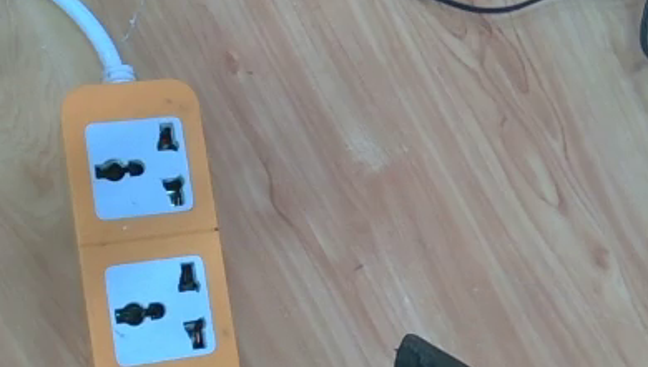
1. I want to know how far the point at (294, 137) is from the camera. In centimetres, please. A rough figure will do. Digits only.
30
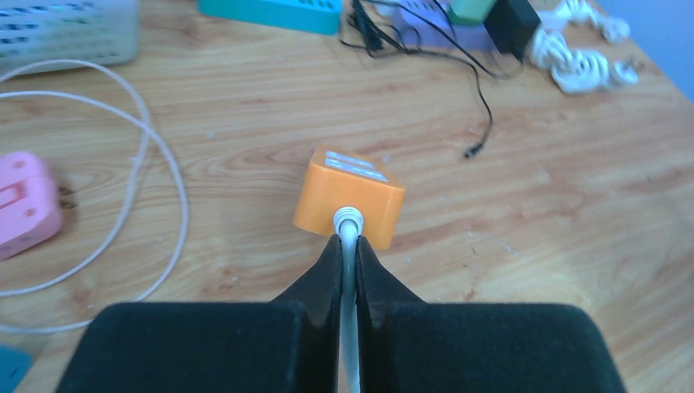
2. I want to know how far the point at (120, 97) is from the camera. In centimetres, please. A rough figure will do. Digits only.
32
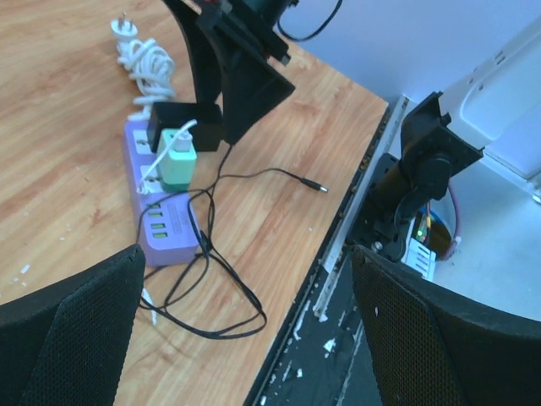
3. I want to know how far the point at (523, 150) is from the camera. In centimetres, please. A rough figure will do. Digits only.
68
